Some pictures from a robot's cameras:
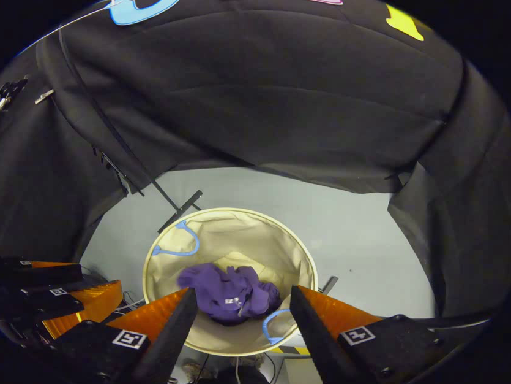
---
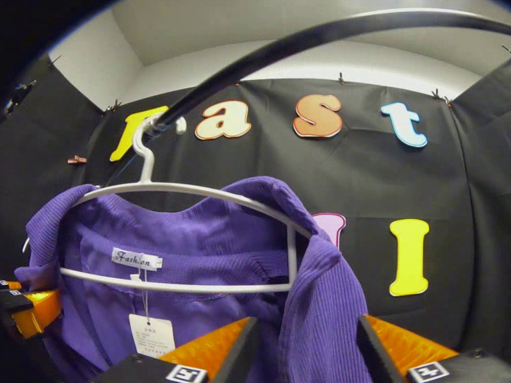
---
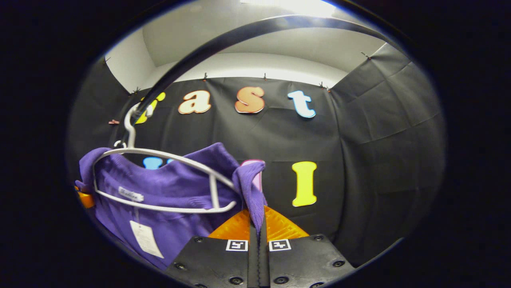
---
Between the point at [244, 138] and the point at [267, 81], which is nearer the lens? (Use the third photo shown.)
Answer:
The point at [244, 138]
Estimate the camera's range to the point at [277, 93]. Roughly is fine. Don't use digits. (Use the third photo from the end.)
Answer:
Twenty-three inches
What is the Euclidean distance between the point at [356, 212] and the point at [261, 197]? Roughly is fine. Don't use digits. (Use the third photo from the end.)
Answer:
Eighteen inches
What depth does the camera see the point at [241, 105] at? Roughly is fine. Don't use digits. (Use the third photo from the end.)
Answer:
Twenty-five inches
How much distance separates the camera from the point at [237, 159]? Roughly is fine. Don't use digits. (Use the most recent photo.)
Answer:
Twenty-six inches
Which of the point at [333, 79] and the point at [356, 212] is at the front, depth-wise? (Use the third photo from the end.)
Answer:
The point at [333, 79]
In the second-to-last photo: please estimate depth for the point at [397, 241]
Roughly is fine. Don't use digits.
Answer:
Twenty-three inches
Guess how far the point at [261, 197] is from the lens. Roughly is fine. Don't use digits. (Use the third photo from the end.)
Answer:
Thirty-six inches
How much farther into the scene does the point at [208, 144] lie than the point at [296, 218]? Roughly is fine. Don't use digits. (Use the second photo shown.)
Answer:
Twenty-six inches
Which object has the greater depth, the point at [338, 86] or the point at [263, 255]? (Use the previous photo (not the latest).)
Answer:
The point at [338, 86]
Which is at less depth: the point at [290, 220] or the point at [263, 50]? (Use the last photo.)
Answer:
The point at [290, 220]
